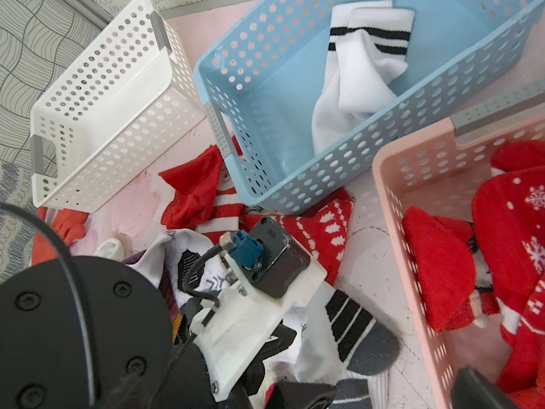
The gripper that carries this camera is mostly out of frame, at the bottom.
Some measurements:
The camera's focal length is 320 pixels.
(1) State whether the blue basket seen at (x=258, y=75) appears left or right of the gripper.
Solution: left
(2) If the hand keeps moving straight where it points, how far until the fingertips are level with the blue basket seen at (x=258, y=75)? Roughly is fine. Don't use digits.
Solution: thirty-nine centimetres
